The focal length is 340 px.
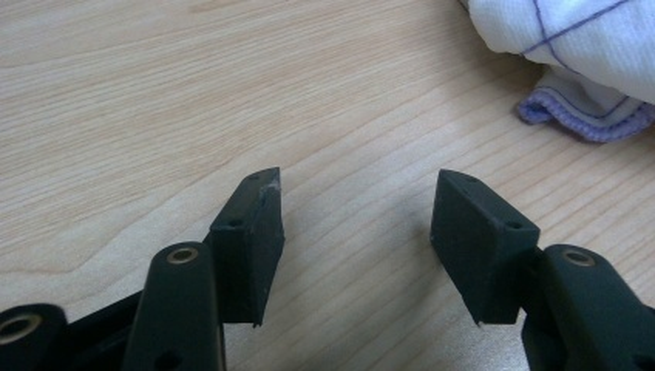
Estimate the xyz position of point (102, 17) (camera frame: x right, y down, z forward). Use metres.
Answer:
(-0.109, -0.082, 0.162)

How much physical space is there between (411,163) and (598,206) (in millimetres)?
65

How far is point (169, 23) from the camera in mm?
159

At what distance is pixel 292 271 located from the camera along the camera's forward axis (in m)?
0.103

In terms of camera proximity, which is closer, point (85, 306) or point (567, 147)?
point (85, 306)

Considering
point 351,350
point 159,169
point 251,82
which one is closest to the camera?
point 351,350

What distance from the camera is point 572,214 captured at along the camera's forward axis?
0.112 meters

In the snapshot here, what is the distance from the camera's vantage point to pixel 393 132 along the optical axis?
12.9 centimetres

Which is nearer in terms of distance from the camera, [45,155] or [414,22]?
[45,155]

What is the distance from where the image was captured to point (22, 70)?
0.472 feet

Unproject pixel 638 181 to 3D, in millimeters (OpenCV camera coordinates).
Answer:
(111, -2, 119)

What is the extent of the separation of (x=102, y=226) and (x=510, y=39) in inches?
5.99

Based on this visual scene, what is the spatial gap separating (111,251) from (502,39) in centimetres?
15.0

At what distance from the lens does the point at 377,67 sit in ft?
0.478

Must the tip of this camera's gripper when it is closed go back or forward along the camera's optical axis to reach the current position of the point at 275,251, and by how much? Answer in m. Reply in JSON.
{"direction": "back", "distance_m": 0.025}

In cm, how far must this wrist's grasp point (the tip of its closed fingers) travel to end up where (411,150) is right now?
3.2

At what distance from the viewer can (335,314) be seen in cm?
9.7

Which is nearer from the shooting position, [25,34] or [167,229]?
[167,229]

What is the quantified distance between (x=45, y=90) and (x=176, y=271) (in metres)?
0.129

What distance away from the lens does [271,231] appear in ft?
0.271

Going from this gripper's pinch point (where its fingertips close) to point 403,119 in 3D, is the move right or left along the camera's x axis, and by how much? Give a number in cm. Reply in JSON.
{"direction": "right", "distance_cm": 2.0}

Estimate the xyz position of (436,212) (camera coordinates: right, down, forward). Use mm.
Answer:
(29, 7, 91)

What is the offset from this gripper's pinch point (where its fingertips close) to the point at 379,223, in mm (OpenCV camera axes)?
(7, 5, -3)

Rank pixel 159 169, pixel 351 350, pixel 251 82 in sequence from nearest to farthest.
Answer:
pixel 351 350 < pixel 159 169 < pixel 251 82

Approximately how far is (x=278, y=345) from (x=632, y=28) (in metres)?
0.134

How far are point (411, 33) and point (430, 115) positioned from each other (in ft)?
0.163

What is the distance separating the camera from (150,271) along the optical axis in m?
0.063
